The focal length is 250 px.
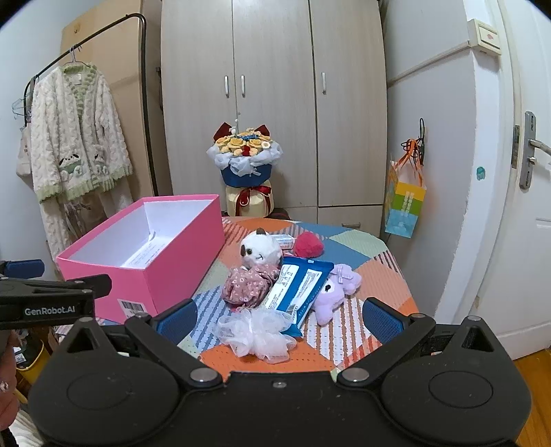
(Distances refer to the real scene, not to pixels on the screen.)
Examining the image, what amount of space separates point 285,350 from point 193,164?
1059 millimetres

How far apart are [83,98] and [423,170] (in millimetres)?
1481

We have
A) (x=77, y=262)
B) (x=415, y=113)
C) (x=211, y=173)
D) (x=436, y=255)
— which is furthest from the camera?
(x=211, y=173)

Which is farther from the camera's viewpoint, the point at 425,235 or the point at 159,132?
the point at 159,132

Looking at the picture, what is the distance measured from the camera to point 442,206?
0.682 m

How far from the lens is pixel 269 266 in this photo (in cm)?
41.3

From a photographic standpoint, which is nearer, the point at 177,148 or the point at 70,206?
the point at 177,148

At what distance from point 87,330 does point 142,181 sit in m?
1.423

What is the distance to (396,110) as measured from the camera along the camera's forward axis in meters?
0.998

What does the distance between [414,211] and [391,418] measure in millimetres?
860

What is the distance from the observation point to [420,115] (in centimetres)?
76.4

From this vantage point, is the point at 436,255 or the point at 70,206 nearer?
the point at 436,255

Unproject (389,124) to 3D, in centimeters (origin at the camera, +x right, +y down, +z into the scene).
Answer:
(55.5, -59.1, 110.8)

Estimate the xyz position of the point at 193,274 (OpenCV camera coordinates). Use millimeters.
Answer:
(-140, 53, 406)

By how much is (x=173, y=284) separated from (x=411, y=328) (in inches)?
12.89

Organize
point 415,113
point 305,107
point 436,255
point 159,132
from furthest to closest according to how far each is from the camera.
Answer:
point 159,132 > point 305,107 > point 415,113 > point 436,255

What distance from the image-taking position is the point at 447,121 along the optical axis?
23.36 inches

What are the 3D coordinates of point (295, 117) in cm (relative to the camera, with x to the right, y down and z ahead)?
(7.5, -55.4, 104.3)

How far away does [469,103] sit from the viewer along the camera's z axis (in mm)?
457

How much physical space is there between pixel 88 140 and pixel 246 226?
935 mm

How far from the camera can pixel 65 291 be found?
0.395 feet

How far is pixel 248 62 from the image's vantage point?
0.923 m

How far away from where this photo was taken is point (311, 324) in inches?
13.46
